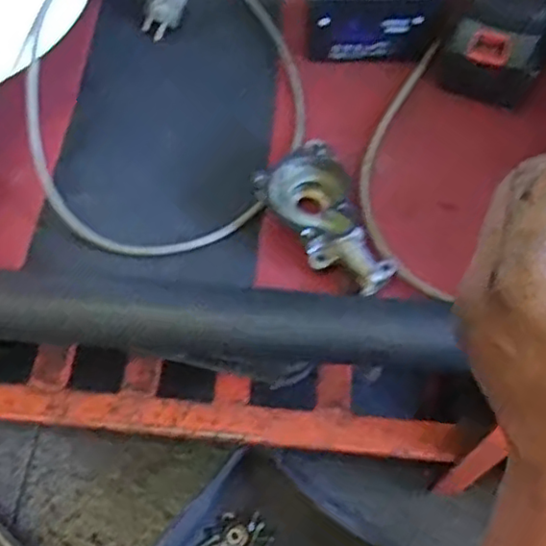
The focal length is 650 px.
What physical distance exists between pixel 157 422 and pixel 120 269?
8.17 inches

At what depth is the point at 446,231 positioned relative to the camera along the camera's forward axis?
533 millimetres

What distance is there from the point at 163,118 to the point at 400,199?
23.4 cm

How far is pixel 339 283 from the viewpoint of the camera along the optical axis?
18.48 inches

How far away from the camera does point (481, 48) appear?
536 millimetres

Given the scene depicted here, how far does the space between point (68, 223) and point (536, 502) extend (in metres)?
0.390

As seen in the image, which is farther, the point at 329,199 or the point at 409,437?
the point at 409,437

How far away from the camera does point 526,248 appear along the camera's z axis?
8.74 inches

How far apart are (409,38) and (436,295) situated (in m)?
0.246

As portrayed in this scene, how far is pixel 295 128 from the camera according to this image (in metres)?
0.569

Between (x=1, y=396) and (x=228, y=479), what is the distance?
259mm

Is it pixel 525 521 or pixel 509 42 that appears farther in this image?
pixel 509 42

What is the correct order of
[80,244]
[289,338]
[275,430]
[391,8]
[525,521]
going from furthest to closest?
[275,430], [391,8], [80,244], [289,338], [525,521]

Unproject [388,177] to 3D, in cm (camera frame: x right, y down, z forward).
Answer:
(9.5, -7.8, 53.9)

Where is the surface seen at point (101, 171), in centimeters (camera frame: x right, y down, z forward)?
(-15.2, -9.0, 57.3)

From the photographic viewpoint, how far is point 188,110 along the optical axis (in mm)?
620

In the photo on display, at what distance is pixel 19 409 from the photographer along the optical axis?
2.076ft

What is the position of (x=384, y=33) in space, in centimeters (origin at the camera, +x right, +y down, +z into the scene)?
(9.6, -20.8, 57.7)

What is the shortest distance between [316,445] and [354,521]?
0.436 feet

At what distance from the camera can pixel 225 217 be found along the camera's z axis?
0.577m

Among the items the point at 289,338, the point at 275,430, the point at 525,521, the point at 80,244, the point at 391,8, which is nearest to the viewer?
the point at 525,521

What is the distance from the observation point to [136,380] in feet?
2.155
